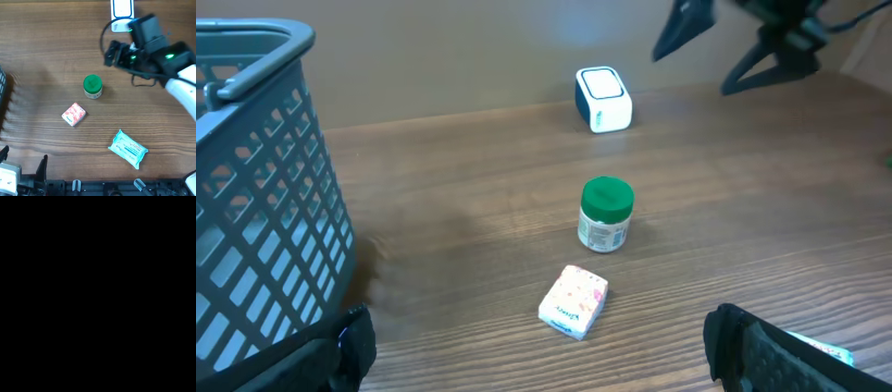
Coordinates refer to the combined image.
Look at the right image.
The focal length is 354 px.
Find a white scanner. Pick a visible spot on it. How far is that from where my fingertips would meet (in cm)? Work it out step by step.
Where the fingertips would meet: pixel (542, 321), depth ≈ 9.5 cm
White scanner: pixel (604, 99), depth ≈ 68.0 cm
Ahead = object depth - fingertip depth = 68.0 - 9.5 = 58.5 cm
Right of the fingertips ≈ 11.4 cm
Down from the fingertips ≈ -22.2 cm
Total distance = √(ahead² + right² + down²) = √(58.5² + 11.4² + (-22.2)²) = 63.6 cm
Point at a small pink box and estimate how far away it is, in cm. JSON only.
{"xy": [576, 302], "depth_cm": 39.8}
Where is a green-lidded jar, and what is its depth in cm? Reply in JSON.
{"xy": [606, 214], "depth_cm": 43.1}
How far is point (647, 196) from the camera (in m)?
0.567
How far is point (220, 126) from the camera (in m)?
0.204
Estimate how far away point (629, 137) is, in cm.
69.7
